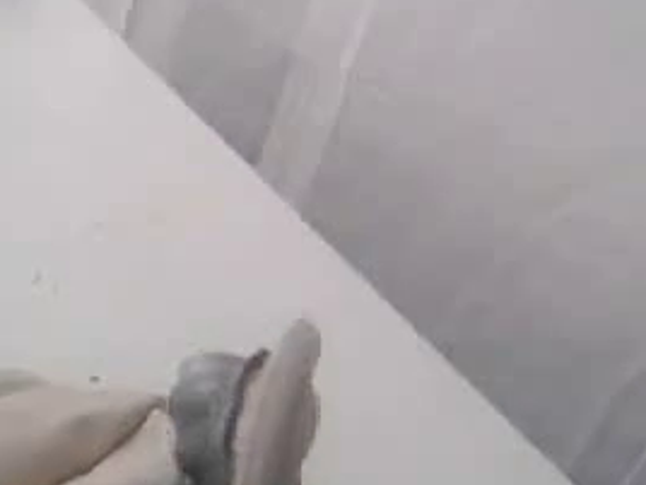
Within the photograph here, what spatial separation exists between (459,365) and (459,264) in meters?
0.074

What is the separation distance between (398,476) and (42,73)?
0.424 m

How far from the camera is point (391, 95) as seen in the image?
854 mm

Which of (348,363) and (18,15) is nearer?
(348,363)

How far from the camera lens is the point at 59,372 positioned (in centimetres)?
62.5

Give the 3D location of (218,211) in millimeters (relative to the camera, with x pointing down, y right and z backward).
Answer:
(-21, -72, -808)

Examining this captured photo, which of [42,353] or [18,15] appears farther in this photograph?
[18,15]

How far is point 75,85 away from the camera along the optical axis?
88.2 centimetres

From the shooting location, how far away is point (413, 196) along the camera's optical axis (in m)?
0.856

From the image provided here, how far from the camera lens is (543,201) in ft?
2.549

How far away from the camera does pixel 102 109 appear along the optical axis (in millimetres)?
866

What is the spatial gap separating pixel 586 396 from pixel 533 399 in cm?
4.1

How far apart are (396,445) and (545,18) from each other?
281 millimetres

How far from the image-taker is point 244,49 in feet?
3.153

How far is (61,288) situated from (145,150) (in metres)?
0.184

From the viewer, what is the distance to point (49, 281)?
0.686m

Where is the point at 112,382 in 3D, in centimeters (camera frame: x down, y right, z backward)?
(7.6, -11.4, -63.3)

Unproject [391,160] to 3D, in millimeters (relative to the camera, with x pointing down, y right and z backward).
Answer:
(-59, 49, -865)

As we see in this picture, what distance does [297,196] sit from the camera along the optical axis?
0.942 m

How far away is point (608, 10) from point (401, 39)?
6.44 inches

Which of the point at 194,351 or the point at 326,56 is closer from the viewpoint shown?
the point at 194,351
